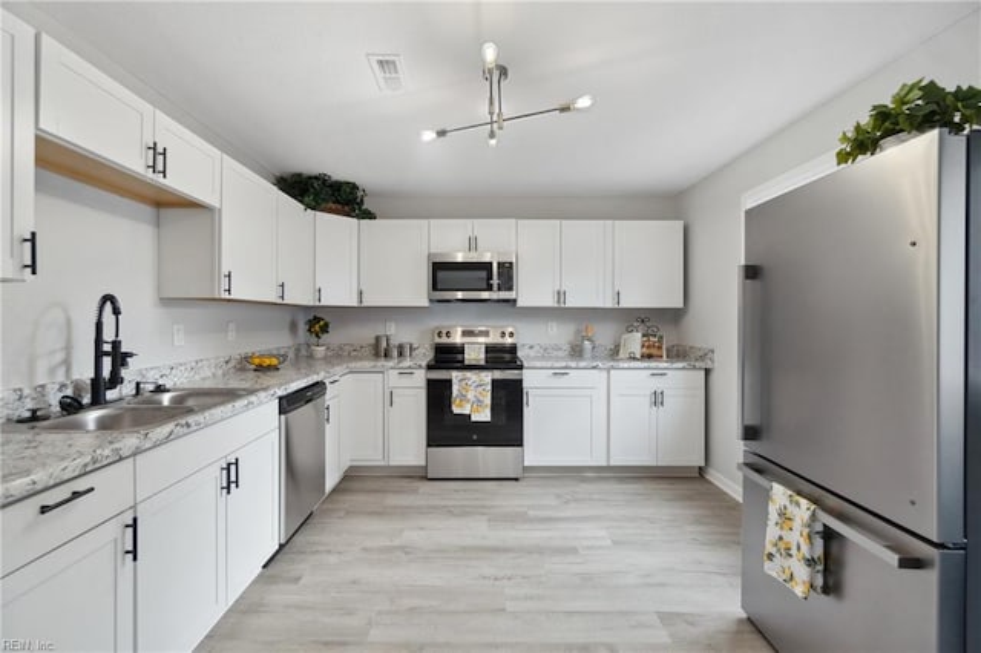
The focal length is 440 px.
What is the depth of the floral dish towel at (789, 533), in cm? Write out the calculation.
Edges: (794, 491), (794, 594)
True span: about 34.0 cm
Span in pixels = 594 - 491 = 103 px
Depth = focal length * true span / span in pixels = 440 * 34.0 / 103 = 145.2 cm
